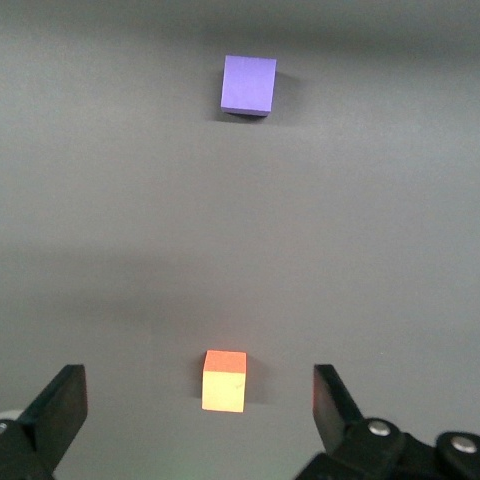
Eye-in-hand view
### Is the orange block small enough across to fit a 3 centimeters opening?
No

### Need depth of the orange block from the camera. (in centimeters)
54.7

